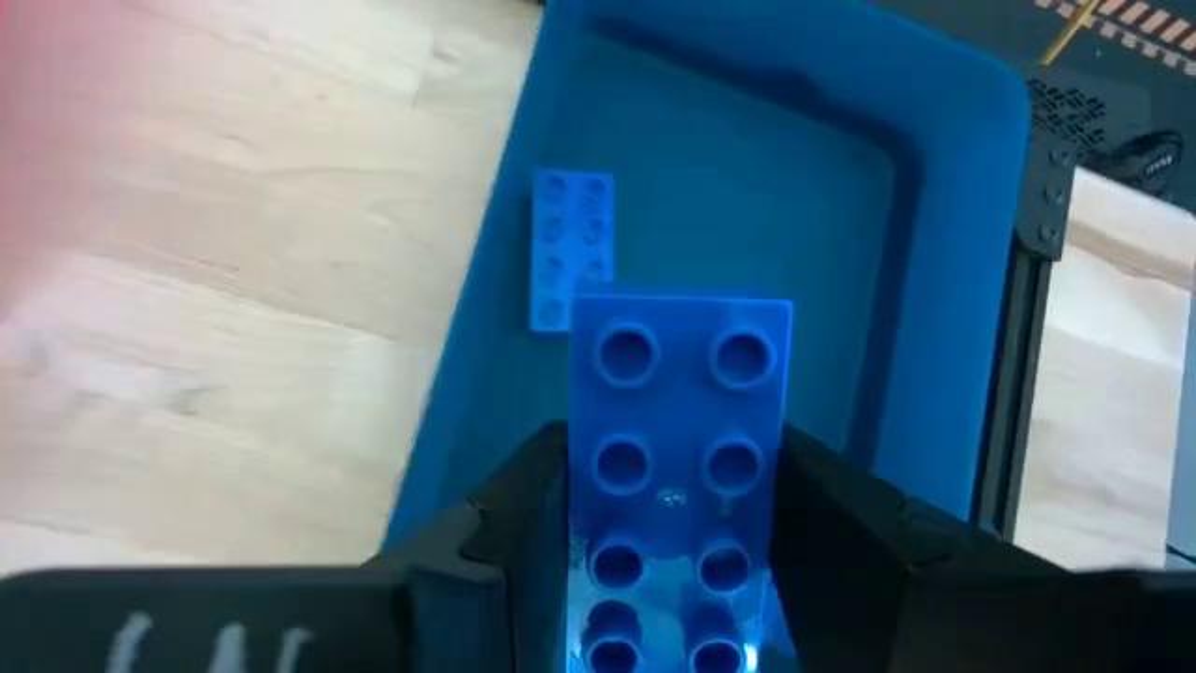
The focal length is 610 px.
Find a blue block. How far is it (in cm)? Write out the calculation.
Pixel: (574, 195)
Opposite edges: (531, 250), (611, 253)
Size in the image = √((611 - 531)² + (253 - 250)²) = 80 px
True size ≈ 3.0 cm
Distance from the camera = focal length × true size / size in the image = 610 × 3.0 / 80 = 22.9 cm
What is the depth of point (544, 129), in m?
0.235
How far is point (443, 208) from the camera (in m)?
0.237
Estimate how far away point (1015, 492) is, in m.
0.275
